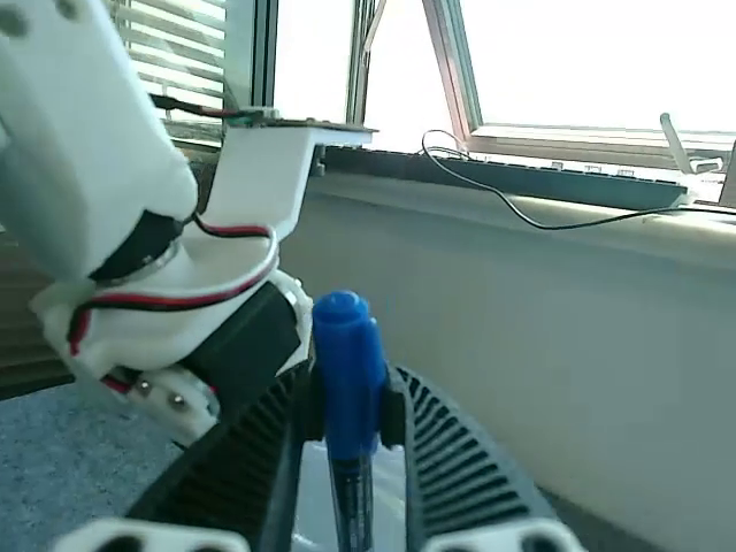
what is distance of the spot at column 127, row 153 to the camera 4 inches
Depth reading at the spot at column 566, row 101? 33 inches
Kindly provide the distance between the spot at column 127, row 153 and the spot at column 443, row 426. 3 inches
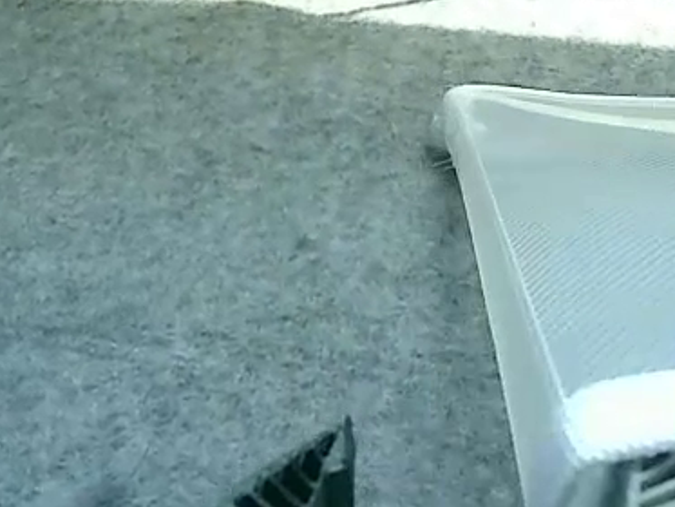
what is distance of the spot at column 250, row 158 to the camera 12 inches
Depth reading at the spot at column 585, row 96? 12 inches
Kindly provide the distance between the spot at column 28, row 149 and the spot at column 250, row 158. 3 inches
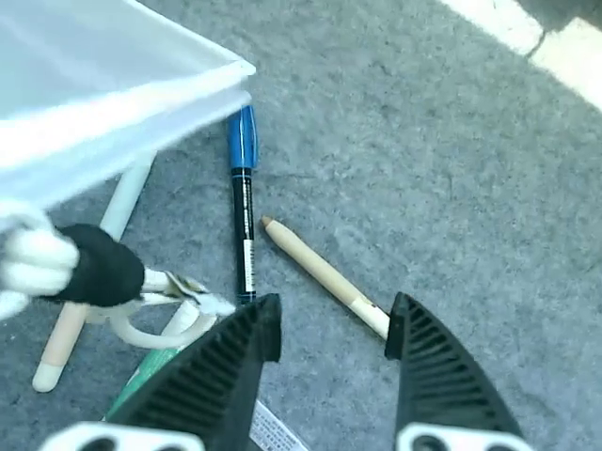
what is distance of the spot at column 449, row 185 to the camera 10 inches
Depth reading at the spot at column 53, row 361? 8 inches
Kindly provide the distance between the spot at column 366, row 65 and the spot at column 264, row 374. 8 inches
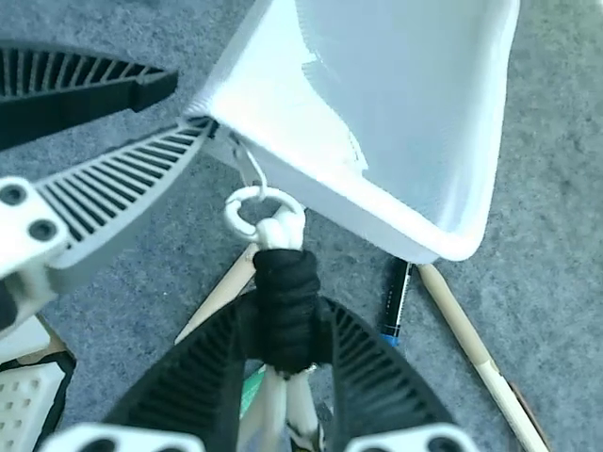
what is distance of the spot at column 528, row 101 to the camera 10 inches
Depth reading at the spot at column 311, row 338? 5 inches
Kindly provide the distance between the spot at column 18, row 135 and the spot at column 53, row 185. 1 inch
